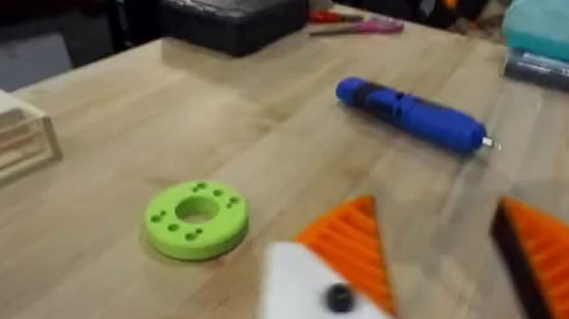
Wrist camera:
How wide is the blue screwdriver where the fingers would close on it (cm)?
About 4.7cm.

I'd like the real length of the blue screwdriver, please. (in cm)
About 21.6cm.

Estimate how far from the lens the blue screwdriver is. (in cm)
About 55.1cm.

